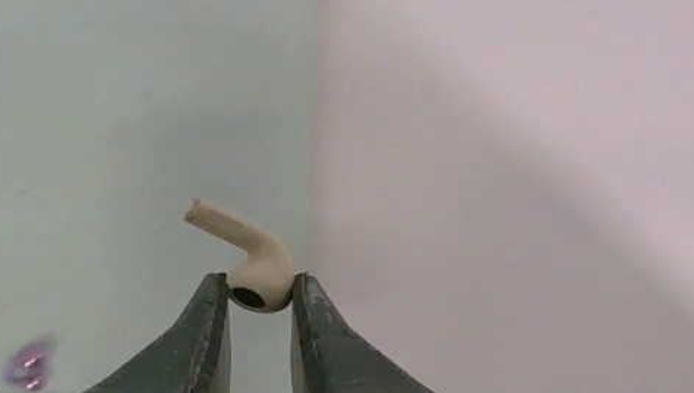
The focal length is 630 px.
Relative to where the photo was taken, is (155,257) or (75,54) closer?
(75,54)

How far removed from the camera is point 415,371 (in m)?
0.671

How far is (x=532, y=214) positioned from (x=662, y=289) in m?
0.121

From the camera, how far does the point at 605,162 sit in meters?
0.578

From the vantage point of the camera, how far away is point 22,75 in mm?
363

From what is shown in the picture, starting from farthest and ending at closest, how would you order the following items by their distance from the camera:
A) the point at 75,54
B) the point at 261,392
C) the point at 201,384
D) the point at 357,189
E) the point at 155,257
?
1. the point at 357,189
2. the point at 261,392
3. the point at 155,257
4. the point at 75,54
5. the point at 201,384

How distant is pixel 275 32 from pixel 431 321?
1.079 ft

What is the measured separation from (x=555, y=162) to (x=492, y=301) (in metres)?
0.144

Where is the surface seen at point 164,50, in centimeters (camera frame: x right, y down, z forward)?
(-14.1, -11.2, 47.3)

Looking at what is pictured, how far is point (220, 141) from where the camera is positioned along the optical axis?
545 mm

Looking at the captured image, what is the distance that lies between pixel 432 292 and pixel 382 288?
5.4 centimetres

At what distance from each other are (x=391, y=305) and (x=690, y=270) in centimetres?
26.9

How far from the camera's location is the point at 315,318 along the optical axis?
109 millimetres

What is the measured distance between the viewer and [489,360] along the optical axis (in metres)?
0.636

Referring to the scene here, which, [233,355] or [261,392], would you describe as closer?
[233,355]

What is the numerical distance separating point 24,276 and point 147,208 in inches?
4.55

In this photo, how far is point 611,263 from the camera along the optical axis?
1.915 feet

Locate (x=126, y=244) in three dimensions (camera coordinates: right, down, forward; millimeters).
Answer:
(-164, 35, 451)

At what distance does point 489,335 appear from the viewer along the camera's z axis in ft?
2.079

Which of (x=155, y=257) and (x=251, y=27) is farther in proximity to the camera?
(x=251, y=27)

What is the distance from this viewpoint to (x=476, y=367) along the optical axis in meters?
0.642

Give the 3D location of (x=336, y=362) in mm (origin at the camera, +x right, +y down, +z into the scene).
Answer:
(-2, 24, 90)

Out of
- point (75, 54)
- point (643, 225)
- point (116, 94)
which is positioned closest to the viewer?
point (75, 54)
